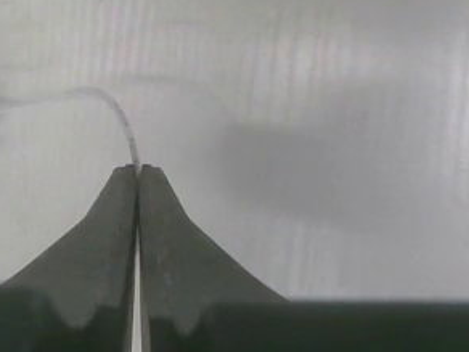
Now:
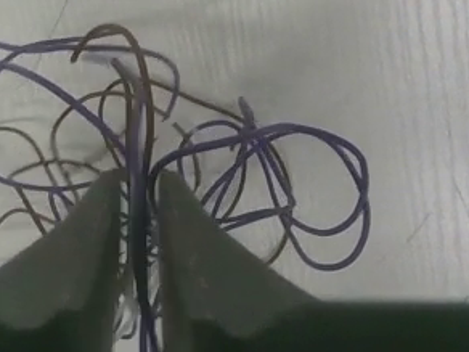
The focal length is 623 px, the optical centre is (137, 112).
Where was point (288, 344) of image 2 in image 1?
on the gripper
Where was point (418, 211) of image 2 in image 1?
out of view
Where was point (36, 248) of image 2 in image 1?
on the gripper
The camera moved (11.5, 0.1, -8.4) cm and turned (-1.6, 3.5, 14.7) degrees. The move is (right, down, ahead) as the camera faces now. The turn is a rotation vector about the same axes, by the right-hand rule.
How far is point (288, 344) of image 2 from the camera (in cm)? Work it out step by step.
In image 1: it moves with the camera, so can't triangulate
Depth ~ 3.5 cm
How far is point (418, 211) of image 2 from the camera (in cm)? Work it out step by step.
In image 1: out of view, so can't triangulate
Depth ~ 24.1 cm
